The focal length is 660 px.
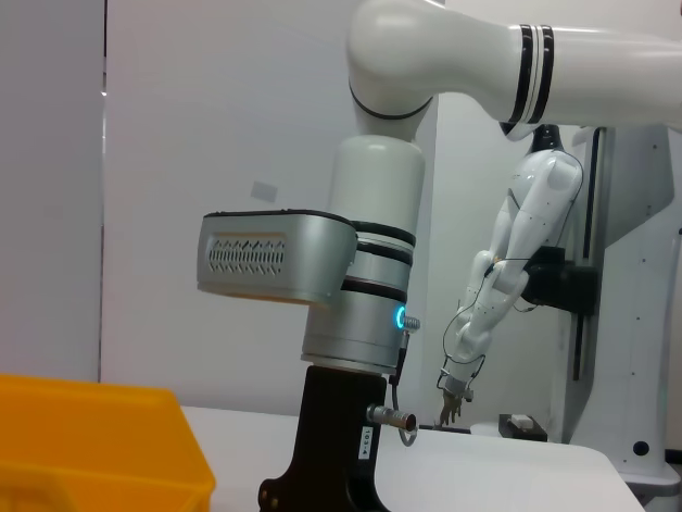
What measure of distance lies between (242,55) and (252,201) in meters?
0.174

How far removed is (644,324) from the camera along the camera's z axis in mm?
1940

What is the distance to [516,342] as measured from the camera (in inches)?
99.99

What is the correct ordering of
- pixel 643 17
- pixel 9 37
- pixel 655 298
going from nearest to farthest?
pixel 9 37, pixel 655 298, pixel 643 17

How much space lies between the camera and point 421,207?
0.785 m

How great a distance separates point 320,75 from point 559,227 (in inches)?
51.91

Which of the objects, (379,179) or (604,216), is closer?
(379,179)

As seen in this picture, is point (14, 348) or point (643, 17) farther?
point (643, 17)

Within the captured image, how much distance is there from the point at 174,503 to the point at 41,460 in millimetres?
100

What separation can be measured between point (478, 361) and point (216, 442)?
55.10 inches

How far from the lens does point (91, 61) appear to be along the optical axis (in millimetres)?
785

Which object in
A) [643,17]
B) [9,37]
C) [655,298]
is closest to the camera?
[9,37]

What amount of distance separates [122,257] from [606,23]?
222.0 cm

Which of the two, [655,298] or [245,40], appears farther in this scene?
[655,298]

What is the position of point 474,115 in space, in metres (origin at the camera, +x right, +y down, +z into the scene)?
(0.511, -0.540, 2.566)

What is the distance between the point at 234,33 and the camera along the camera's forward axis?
79.5cm

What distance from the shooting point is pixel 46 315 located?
72.1cm

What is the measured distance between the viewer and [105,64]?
810 millimetres

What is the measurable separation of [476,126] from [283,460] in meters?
2.120

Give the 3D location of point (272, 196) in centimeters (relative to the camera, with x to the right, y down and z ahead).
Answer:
(-8.4, -7.3, 80.6)

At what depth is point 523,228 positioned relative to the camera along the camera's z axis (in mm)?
1872

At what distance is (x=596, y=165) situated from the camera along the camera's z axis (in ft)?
6.450

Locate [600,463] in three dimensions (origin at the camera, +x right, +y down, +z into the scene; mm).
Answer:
(264, 212, 682)
